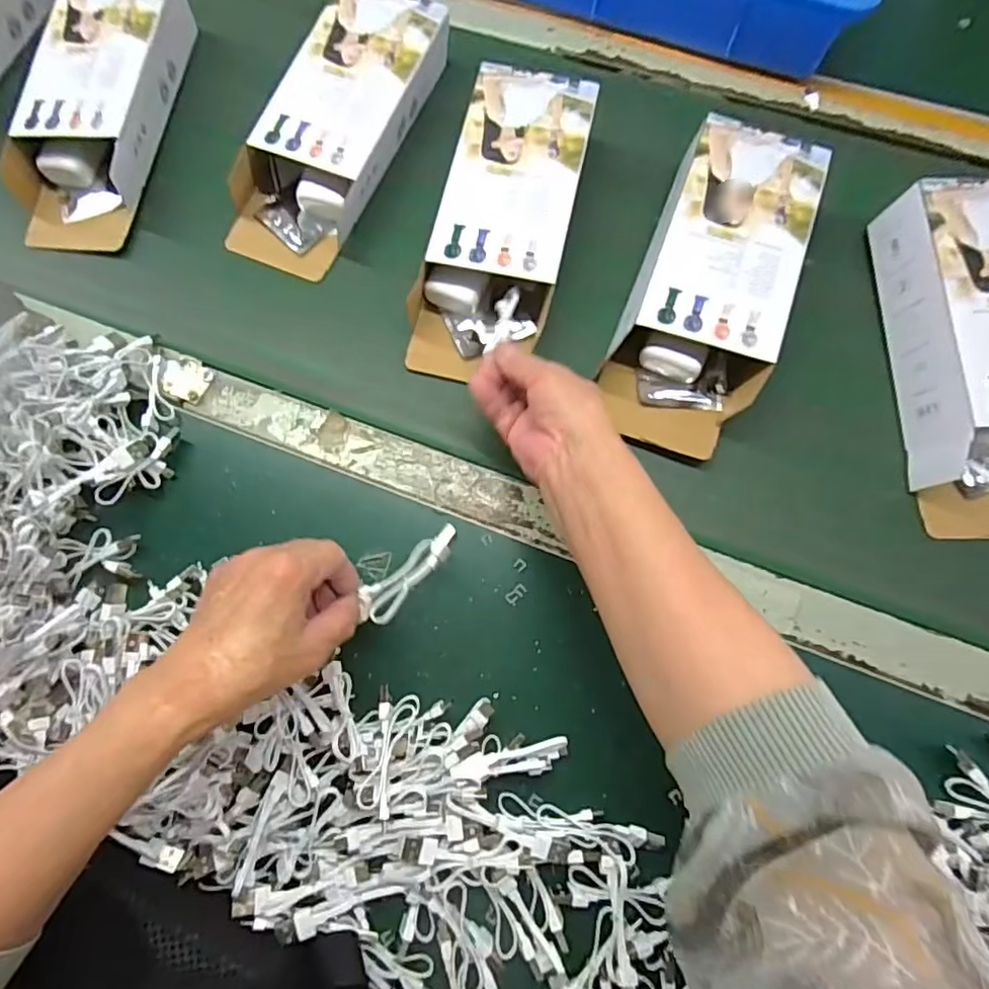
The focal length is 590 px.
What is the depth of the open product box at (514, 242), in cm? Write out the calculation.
Edge pixels: (541, 71), (456, 382)
Actual size ~ 25.6 cm
Size in pixels = sqrt((541 - 456)**2 + (382 - 71)**2) = 322 px
Depth = focal length * actual size / size in pixels = 590 * 25.6 / 322 = 46.9 cm
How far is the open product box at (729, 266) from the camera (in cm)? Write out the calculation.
Edge pixels: (775, 132), (655, 449)
Actual size ~ 25.6 cm
Size in pixels = sqrt((775 - 655)**2 + (449 - 132)**2) = 339 px
Depth = focal length * actual size / size in pixels = 590 * 25.6 / 339 = 44.6 cm
